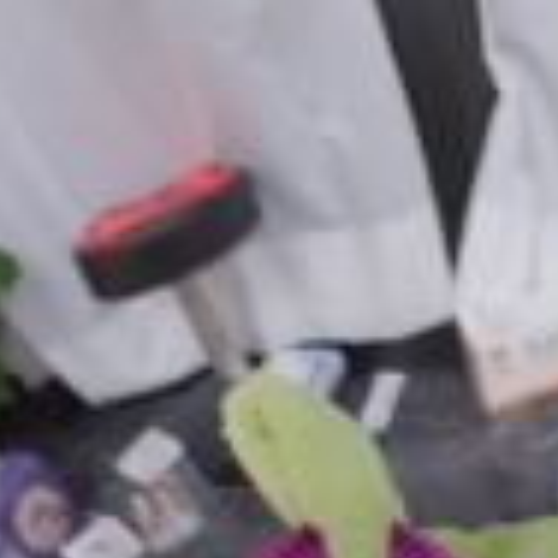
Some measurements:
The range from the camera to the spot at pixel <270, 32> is 35.4 cm.
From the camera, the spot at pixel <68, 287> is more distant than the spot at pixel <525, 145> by 11.9 cm.
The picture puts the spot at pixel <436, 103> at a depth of 40.1 cm.
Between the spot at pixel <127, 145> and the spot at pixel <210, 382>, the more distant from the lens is the spot at pixel <210, 382>.
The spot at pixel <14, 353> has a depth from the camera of 61.2 cm.
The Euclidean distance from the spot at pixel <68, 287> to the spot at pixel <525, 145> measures 46.3 cm.
